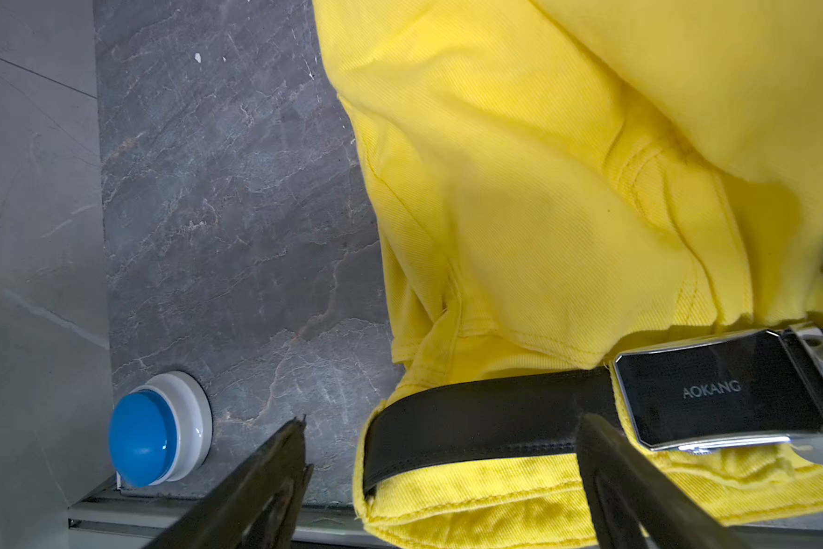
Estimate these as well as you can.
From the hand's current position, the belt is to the right.
